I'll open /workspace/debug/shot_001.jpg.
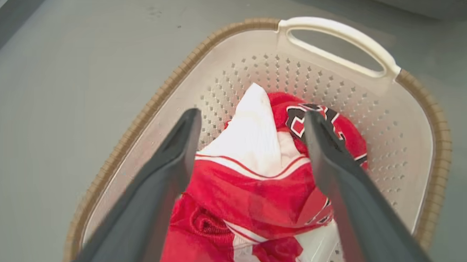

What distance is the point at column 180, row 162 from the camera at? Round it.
8 centimeters
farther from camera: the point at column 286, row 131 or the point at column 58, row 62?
the point at column 58, row 62
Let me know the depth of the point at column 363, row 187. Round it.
7 centimeters
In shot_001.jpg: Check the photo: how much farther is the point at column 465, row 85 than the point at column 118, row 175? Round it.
12 centimeters
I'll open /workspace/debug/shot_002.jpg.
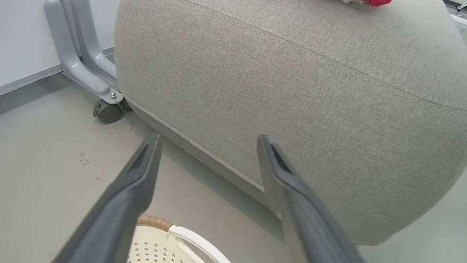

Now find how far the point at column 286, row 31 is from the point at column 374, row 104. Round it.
12 centimeters
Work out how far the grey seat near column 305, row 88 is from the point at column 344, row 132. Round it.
6 centimeters
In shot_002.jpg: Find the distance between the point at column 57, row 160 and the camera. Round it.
45 centimeters
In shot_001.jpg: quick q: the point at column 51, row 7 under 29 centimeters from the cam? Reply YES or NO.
NO
